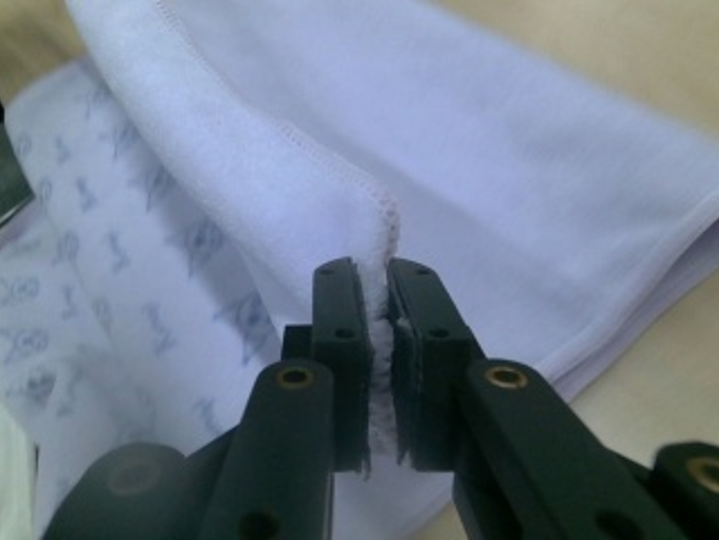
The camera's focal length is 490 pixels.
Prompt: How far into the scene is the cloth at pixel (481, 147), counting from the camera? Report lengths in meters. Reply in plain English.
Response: The cloth at pixel (481, 147) sits 0.208m from the camera.

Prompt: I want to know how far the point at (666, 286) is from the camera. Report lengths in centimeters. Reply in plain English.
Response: The depth of the point at (666, 286) is 17.2cm.

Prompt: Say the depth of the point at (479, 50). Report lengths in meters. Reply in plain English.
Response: From the viewpoint of this photo, the point at (479, 50) is 0.230m away.

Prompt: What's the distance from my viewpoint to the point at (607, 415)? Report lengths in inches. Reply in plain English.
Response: Relative to the camera, the point at (607, 415) sits at a depth of 6.4in.

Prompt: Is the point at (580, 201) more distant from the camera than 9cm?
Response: yes

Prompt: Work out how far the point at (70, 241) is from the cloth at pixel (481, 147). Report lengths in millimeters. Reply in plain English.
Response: The distance from the point at (70, 241) to the cloth at pixel (481, 147) is 206mm.

